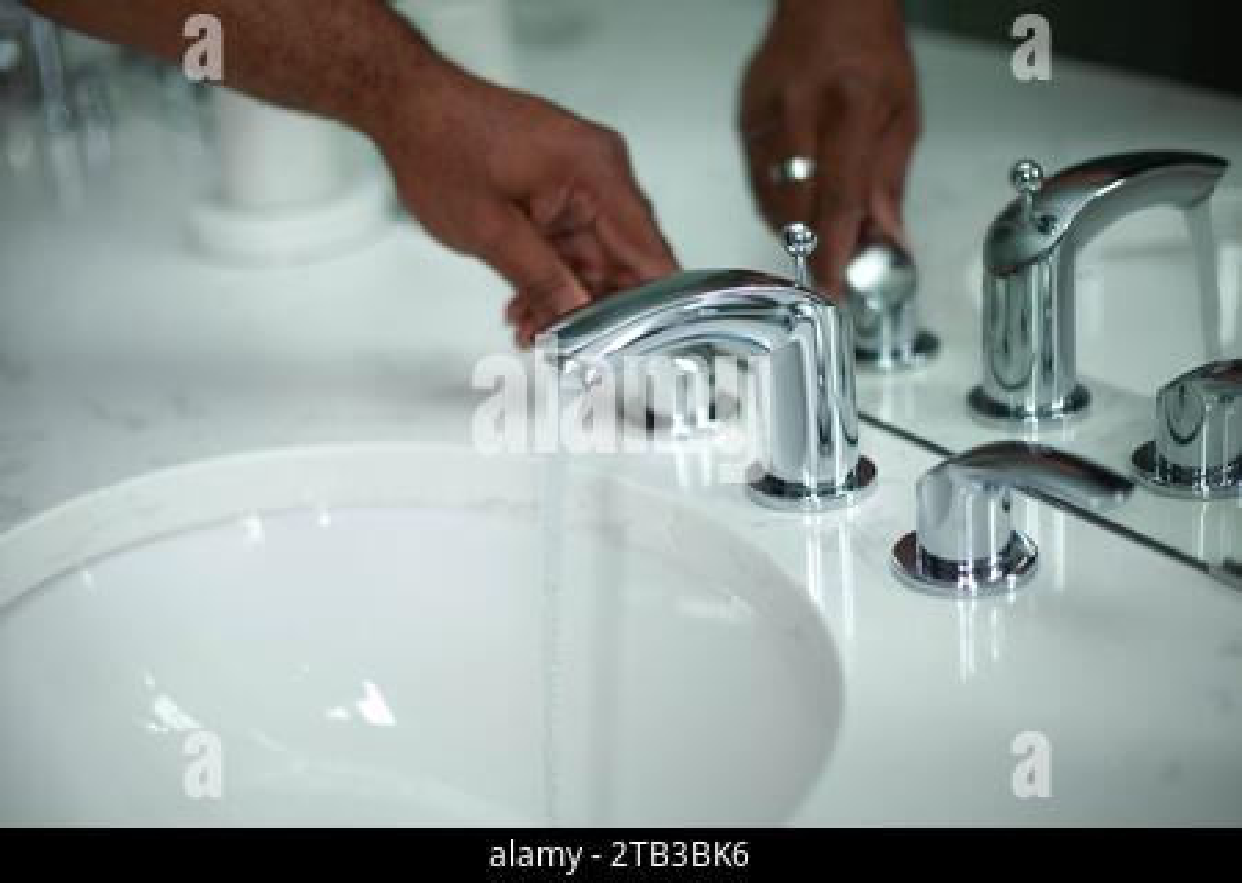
* **viewer distance to the lever faucet handle near x=983, y=514:** 104.2 centimeters
* **viewer distance to the faucet base plate near x=964, y=575:** 104.9 centimeters
* **viewer distance to the chrome faucet near x=749, y=332:** 106.7 centimeters
* **the faucet base plate near x=964, y=575 real-world length:** 5.2 centimeters
